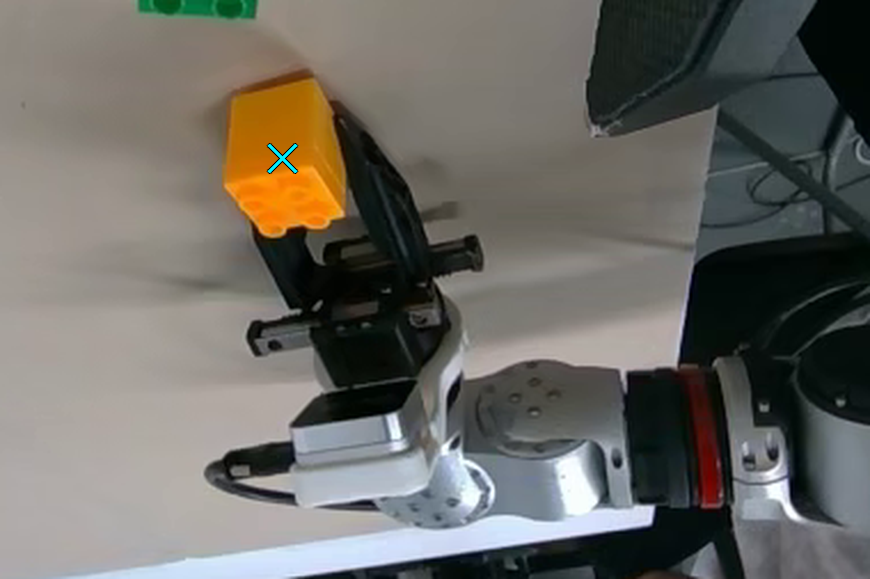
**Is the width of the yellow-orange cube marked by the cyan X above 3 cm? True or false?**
True.

